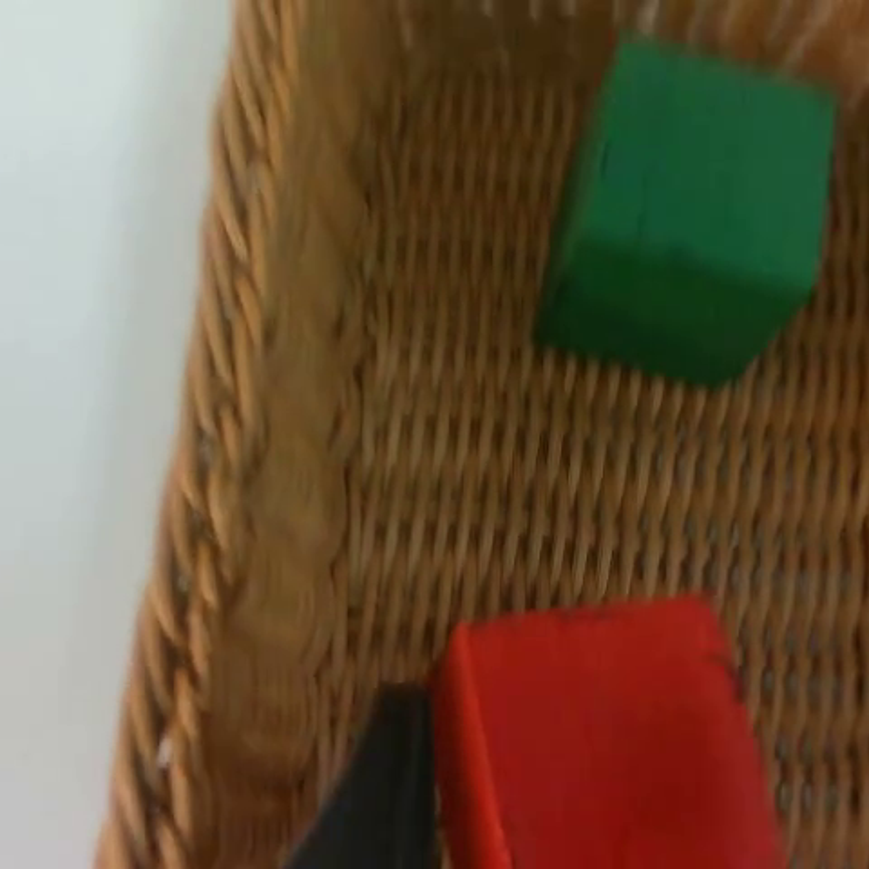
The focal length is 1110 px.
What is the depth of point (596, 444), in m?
0.268
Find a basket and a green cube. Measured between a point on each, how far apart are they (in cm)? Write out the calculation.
Basket: at (395, 471), depth ≈ 26.1 cm
Green cube: at (688, 230), depth ≈ 22.8 cm
Difference across the image ≈ 7.8 cm
Depth difference = 26.1 - 22.8 = 3.3 cm
Distance = sqrt(difference across the image^2 + depth difference^2) = sqrt(7.8^2 + 3.3^2) = 8.5 cm
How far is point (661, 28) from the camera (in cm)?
29.2
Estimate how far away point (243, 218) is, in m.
0.216
